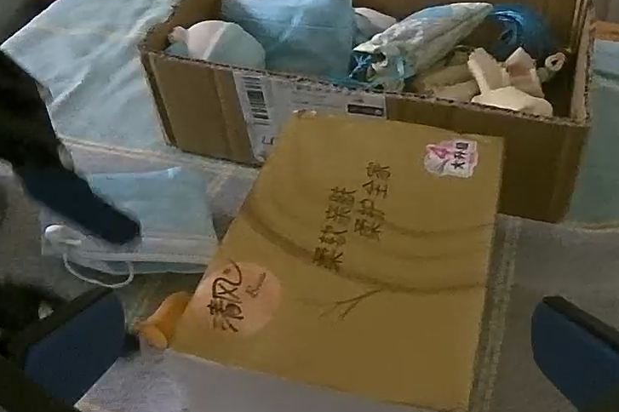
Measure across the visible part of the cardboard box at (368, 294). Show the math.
Actual span ≈ 9.2 cm
Edges: (208, 267), (482, 314)
Apparent span = sqrt((482 - 208)^2 + (314 - 267)^2) = 278 px
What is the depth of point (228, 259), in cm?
21.4
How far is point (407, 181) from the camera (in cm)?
23.8
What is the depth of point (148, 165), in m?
0.351
